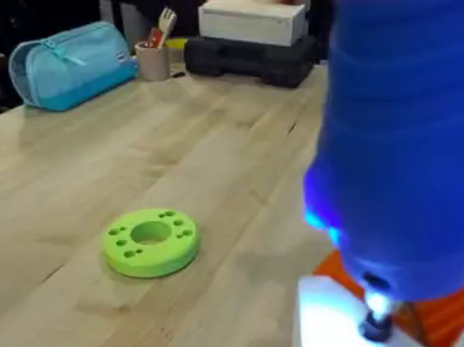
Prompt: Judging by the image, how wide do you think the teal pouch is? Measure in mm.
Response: 113 millimetres

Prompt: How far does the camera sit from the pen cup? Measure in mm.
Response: 802 millimetres

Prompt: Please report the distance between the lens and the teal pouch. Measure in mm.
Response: 689 millimetres

